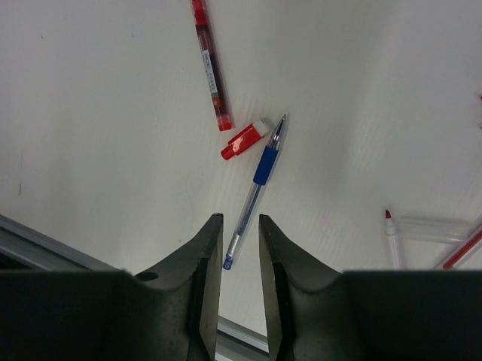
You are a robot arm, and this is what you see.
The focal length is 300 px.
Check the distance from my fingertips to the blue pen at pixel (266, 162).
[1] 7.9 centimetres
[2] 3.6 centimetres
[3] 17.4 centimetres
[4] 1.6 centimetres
1
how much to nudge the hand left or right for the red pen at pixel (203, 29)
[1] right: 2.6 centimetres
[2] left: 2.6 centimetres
2
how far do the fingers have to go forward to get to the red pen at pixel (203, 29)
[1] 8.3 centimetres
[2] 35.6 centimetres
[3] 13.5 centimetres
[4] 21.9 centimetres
3
